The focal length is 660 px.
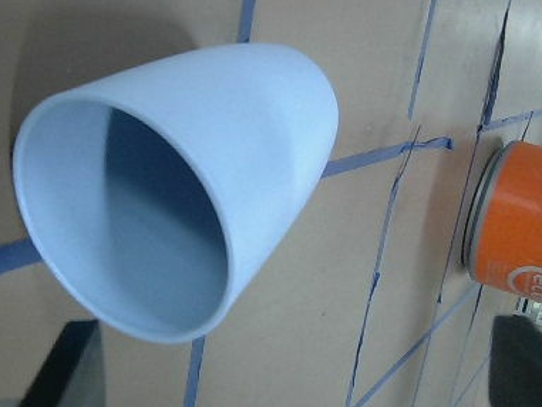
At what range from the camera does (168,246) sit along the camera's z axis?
0.238m

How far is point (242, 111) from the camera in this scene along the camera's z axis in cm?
20.4

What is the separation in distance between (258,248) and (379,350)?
1.338 ft

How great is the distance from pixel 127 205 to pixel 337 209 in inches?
8.57

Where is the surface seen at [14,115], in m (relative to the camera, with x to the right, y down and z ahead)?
(-0.079, -0.027, 0.200)

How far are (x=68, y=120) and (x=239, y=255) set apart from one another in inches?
2.80

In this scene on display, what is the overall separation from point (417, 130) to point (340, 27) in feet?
0.591

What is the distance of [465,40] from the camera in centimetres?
58.3

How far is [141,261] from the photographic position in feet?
0.758

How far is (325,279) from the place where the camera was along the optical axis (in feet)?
1.454

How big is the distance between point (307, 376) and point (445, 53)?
0.283 m

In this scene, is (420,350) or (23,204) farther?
(420,350)

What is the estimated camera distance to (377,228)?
50.9 cm

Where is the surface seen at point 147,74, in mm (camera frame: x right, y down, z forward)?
(-38, -39, 199)

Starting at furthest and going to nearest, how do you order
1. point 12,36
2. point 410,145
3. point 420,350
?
point 420,350 > point 410,145 > point 12,36

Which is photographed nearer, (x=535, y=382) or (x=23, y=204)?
(x=535, y=382)

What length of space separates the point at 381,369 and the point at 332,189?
250 millimetres

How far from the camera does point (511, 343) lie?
134 mm

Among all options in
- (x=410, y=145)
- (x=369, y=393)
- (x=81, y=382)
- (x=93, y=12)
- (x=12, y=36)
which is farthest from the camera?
(x=369, y=393)

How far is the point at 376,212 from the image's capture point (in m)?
0.498

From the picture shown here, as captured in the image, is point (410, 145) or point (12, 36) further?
point (410, 145)

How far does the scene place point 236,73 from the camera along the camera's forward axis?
216mm

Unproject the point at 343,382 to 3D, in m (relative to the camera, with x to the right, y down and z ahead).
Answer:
(0.056, 0.139, 0.526)
